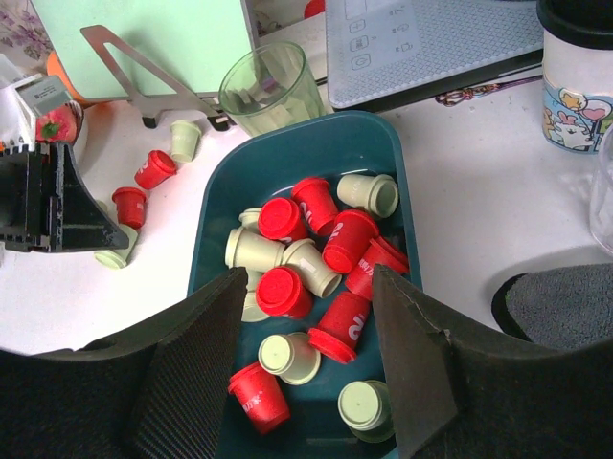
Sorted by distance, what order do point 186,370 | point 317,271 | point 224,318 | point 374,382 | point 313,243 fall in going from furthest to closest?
point 313,243 > point 317,271 > point 374,382 > point 224,318 > point 186,370

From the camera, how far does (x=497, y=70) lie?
0.956 ft

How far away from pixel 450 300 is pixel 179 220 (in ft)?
0.948

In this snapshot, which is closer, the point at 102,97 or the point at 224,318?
the point at 224,318

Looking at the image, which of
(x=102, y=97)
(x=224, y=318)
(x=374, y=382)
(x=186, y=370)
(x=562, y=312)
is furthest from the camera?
(x=102, y=97)

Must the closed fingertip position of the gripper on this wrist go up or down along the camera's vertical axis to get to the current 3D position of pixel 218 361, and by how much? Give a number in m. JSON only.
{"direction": "down", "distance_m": 0.021}

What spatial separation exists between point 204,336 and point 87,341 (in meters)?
0.359

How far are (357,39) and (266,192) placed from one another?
0.547ft

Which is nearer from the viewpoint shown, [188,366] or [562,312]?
[188,366]

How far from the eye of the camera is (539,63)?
28.6 centimetres

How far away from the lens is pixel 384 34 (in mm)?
338

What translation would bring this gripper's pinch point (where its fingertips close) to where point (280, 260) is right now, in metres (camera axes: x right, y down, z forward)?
(-0.017, 0.004, 0.142)

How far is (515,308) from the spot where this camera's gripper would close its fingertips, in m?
0.140

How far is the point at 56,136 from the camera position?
1.781 ft

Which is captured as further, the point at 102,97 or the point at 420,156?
the point at 102,97

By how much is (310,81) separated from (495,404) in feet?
0.969

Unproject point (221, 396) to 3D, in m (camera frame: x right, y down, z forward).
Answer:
(-0.027, 0.051, 0.115)

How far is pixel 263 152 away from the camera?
0.327 meters

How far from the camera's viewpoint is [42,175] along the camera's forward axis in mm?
316

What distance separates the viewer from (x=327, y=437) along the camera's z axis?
0.250 meters

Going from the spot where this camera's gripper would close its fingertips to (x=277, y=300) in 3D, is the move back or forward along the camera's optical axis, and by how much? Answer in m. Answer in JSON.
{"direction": "forward", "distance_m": 0.118}

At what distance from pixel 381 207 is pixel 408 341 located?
8.28 inches

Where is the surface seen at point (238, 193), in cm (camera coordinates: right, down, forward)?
(-6.5, -3.5, 34.2)

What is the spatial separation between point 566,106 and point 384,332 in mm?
215

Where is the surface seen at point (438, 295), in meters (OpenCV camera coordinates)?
(0.091, 0.046, 0.266)

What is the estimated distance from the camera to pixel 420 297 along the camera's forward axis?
105mm

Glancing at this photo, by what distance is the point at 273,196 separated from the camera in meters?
0.361
